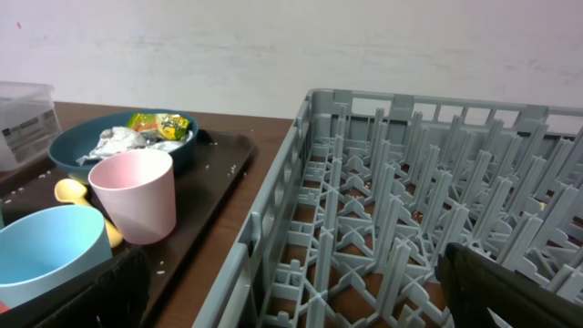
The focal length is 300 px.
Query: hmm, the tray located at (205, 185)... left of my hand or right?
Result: Left.
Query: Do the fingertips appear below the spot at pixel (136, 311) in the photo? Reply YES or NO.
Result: NO.
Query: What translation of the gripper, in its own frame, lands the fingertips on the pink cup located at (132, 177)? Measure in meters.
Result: Left 0.17 metres, down 0.08 metres and forward 0.22 metres.
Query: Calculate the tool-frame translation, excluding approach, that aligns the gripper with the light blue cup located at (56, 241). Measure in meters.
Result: Left 0.19 metres and down 0.09 metres.
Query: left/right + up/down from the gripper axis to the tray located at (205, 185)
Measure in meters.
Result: Left 0.12 metres and down 0.13 metres.
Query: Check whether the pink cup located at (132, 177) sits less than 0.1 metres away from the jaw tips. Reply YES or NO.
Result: NO.
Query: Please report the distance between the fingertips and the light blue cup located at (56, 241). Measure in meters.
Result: 0.24 metres.
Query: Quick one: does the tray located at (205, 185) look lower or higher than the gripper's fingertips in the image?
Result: Higher.
